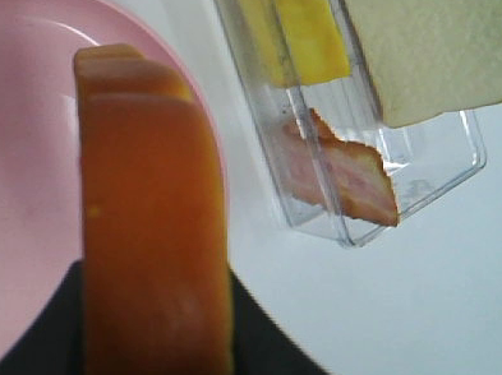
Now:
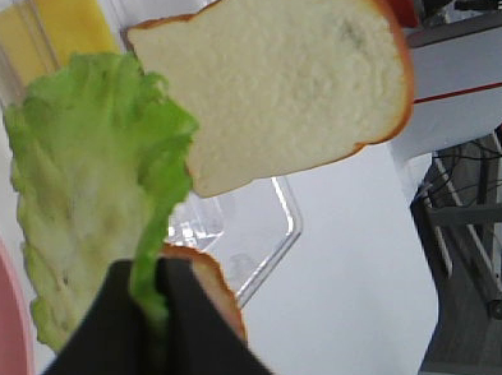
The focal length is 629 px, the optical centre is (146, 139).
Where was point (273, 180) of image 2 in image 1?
[462, 114]
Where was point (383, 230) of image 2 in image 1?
out of view
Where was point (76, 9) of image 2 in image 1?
out of view
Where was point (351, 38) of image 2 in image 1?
out of view
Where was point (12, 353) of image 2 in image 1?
hidden
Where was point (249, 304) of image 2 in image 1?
[430, 230]
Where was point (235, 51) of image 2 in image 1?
out of view
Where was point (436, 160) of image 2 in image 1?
out of view
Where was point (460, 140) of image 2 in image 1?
out of view
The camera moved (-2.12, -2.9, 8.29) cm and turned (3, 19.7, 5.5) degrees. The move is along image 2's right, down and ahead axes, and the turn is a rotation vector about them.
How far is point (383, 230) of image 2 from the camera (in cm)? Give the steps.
In image 1: out of view, so can't triangulate
Depth ≈ 58.1 cm
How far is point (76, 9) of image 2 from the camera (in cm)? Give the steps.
In image 1: out of view, so can't triangulate
Depth ≈ 23.6 cm
